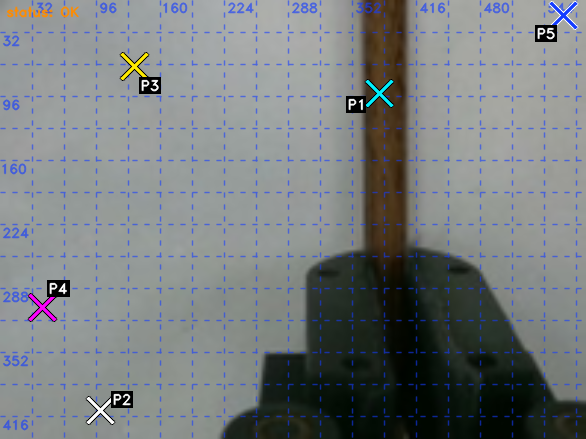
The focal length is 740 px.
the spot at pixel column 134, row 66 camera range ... 11.3 cm
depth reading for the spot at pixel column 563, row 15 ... 11.0 cm
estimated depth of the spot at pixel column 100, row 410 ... 11.3 cm
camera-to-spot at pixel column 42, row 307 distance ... 11.3 cm
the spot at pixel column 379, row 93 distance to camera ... 11.0 cm
